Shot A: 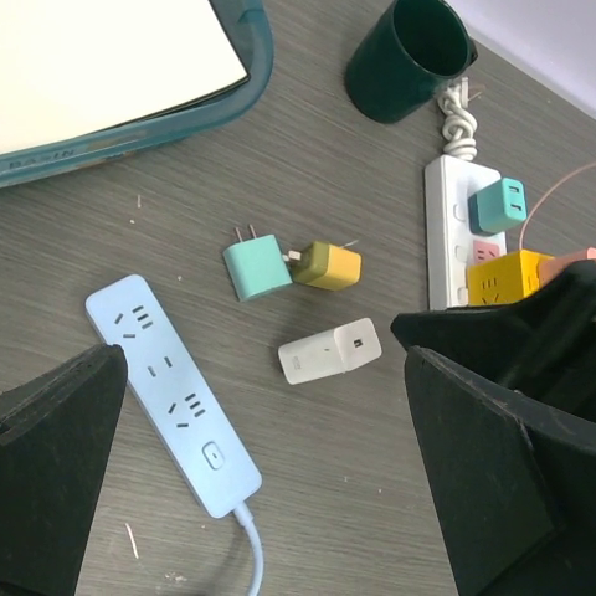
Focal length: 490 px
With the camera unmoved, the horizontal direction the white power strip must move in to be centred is right.
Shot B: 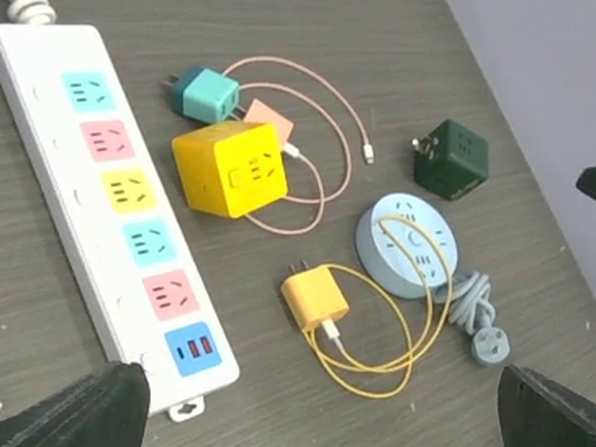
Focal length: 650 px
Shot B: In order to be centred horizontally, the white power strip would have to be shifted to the right.
